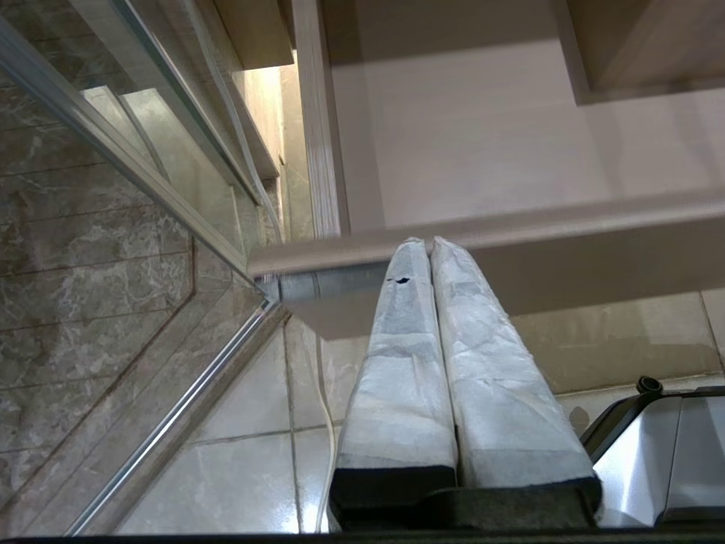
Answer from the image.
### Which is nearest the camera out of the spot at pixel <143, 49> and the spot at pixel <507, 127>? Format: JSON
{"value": "spot at pixel <143, 49>"}

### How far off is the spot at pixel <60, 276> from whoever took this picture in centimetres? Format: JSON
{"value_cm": 64.2}

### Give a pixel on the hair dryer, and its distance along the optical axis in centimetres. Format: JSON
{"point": null, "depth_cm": null}

